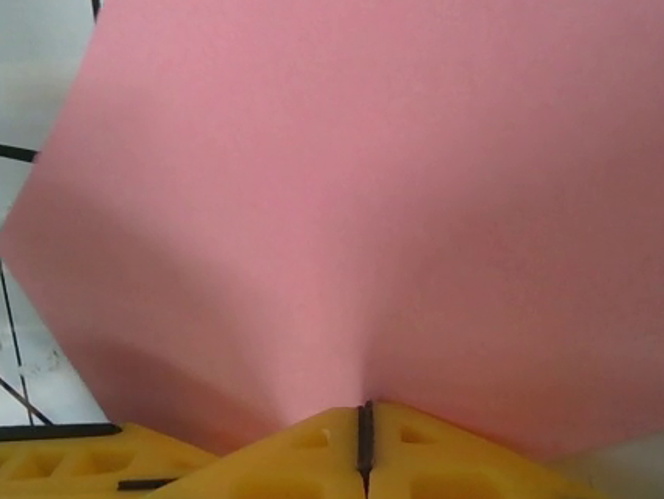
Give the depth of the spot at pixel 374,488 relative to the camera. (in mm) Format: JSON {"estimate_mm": 68}
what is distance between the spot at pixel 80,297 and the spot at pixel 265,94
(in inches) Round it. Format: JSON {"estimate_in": 4}
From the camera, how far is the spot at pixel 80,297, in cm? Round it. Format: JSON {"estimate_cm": 18}
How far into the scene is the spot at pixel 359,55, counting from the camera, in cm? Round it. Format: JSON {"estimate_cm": 9}
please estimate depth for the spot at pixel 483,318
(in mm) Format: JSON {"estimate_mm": 84}
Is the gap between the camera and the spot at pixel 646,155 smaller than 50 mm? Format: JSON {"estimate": false}
